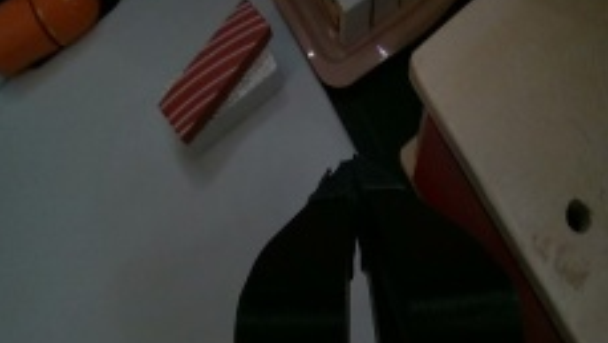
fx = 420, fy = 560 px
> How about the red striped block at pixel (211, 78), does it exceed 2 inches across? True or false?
False.
